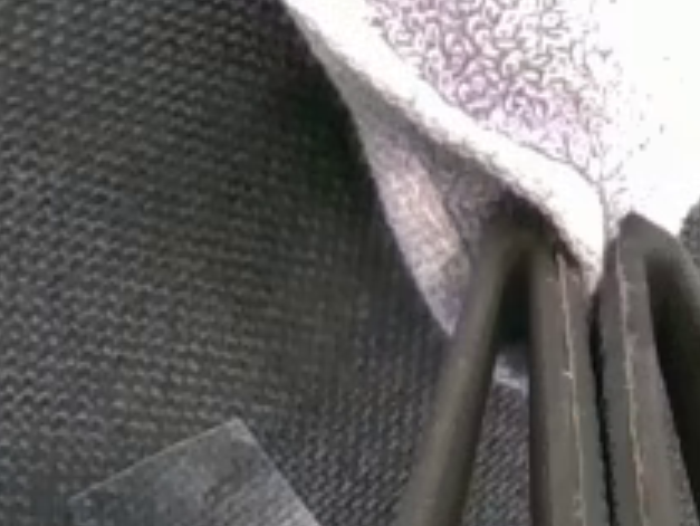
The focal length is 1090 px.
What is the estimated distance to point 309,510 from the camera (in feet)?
0.409

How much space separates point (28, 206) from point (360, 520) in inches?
2.03

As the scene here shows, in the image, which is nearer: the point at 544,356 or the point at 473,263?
the point at 544,356

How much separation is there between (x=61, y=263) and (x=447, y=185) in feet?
0.150

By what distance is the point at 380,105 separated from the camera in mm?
131

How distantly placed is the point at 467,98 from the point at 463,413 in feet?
0.153

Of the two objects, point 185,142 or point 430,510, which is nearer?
point 430,510

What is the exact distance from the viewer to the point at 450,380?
0.339 ft

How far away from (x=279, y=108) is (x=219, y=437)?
3.7 centimetres

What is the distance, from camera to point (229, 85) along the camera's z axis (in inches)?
4.79

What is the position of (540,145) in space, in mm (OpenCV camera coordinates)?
(24, -14, 133)

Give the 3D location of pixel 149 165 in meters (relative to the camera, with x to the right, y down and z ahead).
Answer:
(-0.021, -0.010, 0.117)

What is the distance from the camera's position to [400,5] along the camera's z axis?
5.17 inches

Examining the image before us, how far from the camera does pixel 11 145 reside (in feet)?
0.368

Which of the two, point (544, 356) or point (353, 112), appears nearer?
point (544, 356)

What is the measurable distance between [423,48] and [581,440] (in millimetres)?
57

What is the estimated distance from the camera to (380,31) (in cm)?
13.0

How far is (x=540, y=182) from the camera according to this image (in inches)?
4.95

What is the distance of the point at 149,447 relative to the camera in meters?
0.118

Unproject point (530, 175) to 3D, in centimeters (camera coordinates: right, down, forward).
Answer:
(2.1, -1.0, 12.6)
